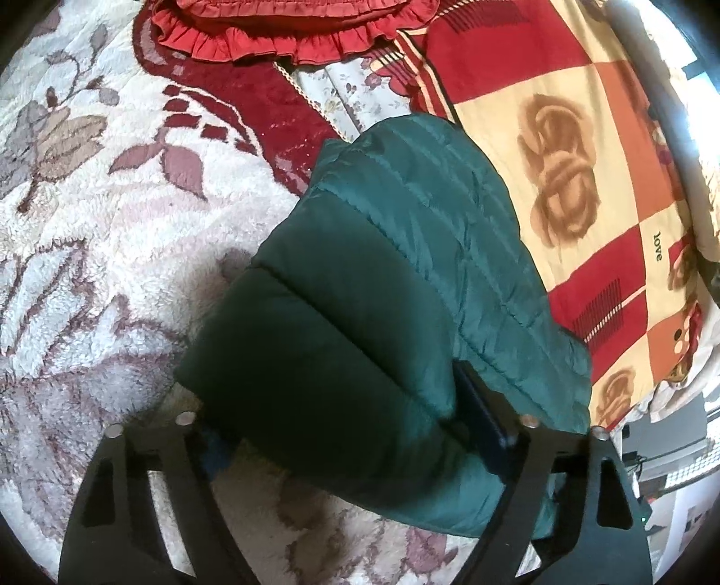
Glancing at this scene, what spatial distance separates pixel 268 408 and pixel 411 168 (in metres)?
0.125

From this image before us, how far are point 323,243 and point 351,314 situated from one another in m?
0.027

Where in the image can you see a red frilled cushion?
[279, 27]

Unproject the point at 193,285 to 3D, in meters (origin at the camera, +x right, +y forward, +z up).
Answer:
(-0.073, 0.109, 0.004)

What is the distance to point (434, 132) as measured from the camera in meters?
0.170

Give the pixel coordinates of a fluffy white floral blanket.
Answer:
[90,251]

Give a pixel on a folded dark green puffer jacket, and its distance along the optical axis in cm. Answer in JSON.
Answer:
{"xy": [396, 288], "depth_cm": 10.2}

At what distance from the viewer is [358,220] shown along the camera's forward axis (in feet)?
0.348

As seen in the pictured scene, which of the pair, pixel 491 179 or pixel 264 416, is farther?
pixel 491 179

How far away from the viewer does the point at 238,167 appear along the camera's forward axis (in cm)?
16.8

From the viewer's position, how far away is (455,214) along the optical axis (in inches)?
5.28

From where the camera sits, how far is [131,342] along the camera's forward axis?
0.267 feet

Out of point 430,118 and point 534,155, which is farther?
point 534,155

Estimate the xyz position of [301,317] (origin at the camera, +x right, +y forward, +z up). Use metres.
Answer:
(-0.017, 0.087, -0.007)

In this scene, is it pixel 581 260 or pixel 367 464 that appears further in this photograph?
pixel 581 260

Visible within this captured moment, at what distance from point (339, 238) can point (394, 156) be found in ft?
0.208

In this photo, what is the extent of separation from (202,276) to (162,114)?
164 mm

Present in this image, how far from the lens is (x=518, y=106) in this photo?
239 millimetres

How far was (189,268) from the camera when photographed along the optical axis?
4.40 inches

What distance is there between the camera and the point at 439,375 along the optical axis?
9.9 cm
